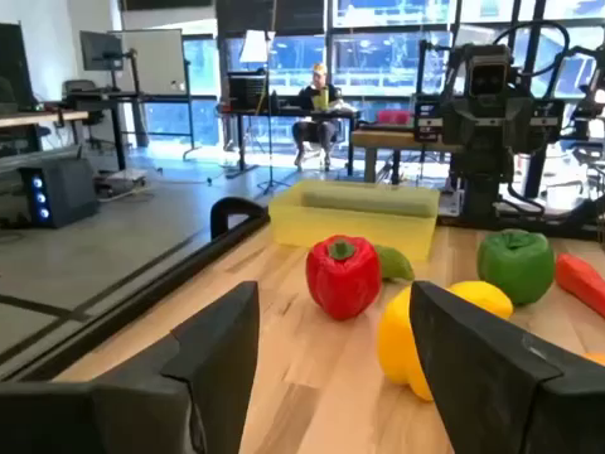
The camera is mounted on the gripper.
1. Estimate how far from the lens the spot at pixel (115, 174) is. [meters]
4.280 m
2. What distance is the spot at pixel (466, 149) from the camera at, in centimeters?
68.9 cm
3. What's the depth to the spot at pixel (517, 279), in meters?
0.441 m
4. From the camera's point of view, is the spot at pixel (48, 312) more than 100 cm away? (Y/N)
Y
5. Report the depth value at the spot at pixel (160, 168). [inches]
199.9 in
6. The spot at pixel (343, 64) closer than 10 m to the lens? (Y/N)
Y
